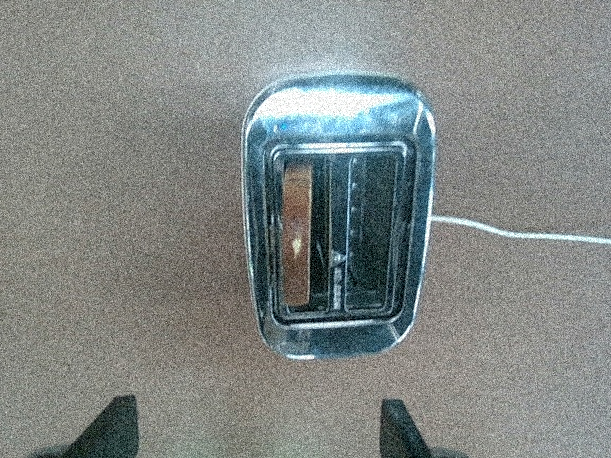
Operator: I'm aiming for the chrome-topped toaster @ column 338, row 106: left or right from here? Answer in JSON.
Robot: {"result": "right"}
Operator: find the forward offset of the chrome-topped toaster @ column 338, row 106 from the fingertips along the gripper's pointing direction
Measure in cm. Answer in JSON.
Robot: {"result_cm": 16}
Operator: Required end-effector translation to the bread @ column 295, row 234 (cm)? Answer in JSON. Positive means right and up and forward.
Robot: {"right_cm": 2, "up_cm": 6, "forward_cm": 18}
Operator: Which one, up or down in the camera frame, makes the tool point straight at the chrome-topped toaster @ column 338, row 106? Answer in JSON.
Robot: {"result": "up"}
